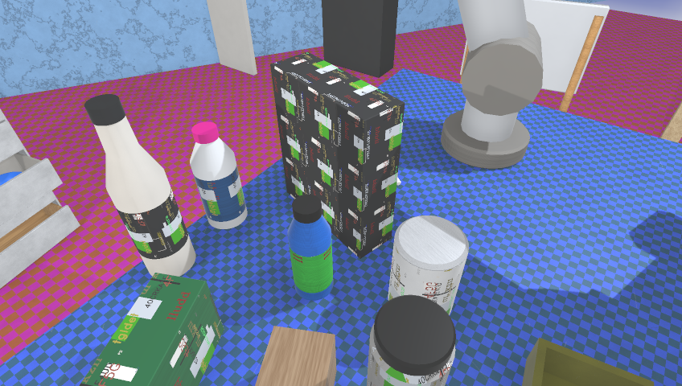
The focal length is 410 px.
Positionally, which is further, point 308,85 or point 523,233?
point 523,233

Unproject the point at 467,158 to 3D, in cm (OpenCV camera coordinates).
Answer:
(20.6, -5.7, 66.9)

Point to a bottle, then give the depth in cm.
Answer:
[217,178], 51.8 cm

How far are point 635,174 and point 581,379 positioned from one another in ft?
1.34

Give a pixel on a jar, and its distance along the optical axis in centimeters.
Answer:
(411, 343), 29.3 centimeters

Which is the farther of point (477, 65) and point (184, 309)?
point (477, 65)

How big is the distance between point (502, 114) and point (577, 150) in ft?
0.65

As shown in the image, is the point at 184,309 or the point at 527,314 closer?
the point at 184,309

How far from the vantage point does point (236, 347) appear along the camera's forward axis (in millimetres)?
443

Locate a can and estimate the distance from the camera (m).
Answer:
(428, 260), 0.390 m

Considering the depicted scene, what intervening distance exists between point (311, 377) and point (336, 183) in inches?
8.84

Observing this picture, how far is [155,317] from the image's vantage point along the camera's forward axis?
1.214 ft

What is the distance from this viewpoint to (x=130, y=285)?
1.660 ft

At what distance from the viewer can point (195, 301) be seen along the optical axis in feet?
1.26

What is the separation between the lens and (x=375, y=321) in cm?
30.7

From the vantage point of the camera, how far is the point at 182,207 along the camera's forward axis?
1.87 m

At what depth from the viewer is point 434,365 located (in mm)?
282

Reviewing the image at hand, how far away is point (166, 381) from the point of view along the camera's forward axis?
351mm

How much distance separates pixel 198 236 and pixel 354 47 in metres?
2.49

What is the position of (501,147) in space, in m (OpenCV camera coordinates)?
(0.257, -0.073, 0.657)
